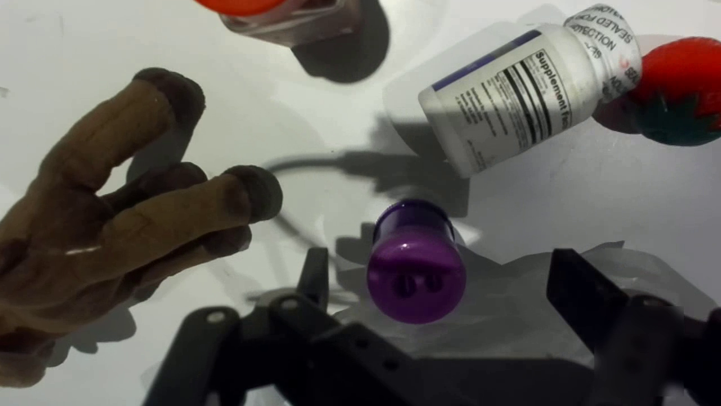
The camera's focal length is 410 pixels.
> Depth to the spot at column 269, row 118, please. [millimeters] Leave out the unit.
227
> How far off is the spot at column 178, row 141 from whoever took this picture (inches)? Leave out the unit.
9.3
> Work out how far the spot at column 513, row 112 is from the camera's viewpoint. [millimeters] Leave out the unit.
169
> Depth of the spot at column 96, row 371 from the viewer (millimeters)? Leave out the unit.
293
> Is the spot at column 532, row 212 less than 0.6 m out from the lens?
Yes.
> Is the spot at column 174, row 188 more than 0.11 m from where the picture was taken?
Yes.
